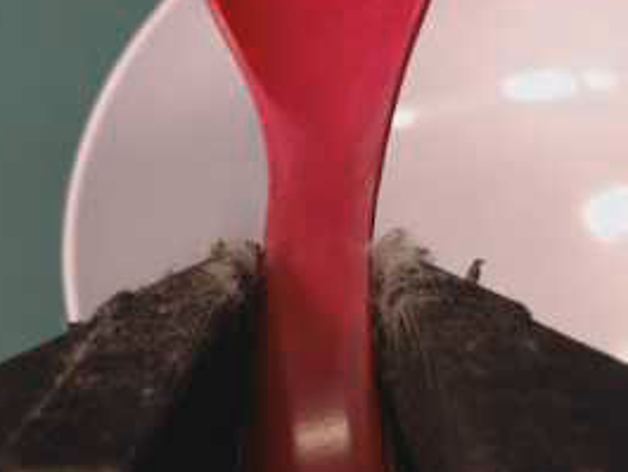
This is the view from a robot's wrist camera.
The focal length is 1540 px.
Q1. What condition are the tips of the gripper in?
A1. Worn and frayed

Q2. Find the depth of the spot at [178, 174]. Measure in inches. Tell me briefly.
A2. Approximately 12.9 inches.

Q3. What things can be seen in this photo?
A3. A red spoon-like utensil, two dark gripper jaws and a pale round dish on a greenish surface.

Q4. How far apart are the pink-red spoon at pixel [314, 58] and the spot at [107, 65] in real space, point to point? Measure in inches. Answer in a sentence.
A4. I'd say 9.3 inches.

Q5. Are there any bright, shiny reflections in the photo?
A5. Yes, there are bright reflections on the right side.

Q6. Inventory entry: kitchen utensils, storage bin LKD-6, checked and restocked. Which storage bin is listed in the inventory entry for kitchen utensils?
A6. The kitchen utensils are listed in storage bin LKD-6.

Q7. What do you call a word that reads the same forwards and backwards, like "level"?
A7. A palindrome

